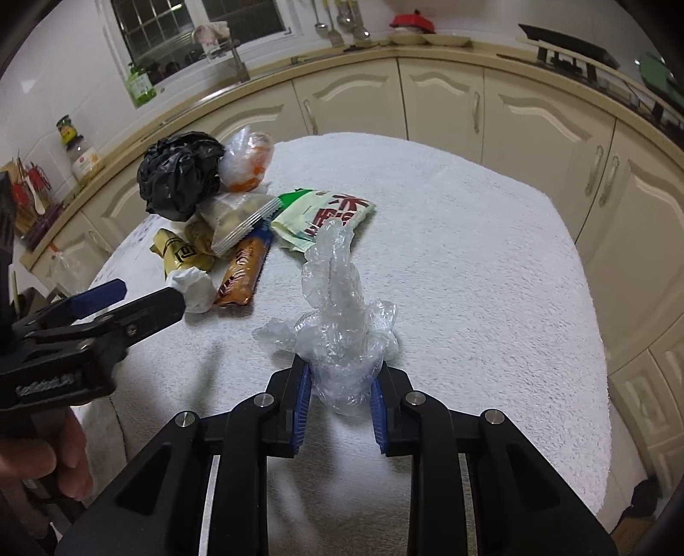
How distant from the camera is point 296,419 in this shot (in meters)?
0.074

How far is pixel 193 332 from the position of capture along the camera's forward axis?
168 mm

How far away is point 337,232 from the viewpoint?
0.119 metres

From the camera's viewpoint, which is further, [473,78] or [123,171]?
[123,171]

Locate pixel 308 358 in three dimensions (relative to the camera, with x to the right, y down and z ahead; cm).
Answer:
(-1.1, 3.2, 10.6)

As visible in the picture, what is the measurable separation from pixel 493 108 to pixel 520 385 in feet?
2.568

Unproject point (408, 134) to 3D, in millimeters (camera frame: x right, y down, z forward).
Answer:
(310, -619, 957)

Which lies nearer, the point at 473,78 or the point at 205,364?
the point at 205,364

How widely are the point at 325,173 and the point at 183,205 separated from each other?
15.1 centimetres

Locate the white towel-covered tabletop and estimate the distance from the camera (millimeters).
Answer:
[491,278], 138 millimeters

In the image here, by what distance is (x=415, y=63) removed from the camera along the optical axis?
65.6 centimetres

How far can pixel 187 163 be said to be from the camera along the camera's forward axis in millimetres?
145

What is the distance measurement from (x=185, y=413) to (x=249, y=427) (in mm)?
23

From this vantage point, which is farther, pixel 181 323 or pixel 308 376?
pixel 181 323

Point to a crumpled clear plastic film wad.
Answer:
[342, 312]

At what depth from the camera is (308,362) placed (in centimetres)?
10.7

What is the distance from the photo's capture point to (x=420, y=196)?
0.203 metres

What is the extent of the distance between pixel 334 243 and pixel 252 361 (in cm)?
8.4

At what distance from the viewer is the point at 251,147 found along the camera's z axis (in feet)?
0.562
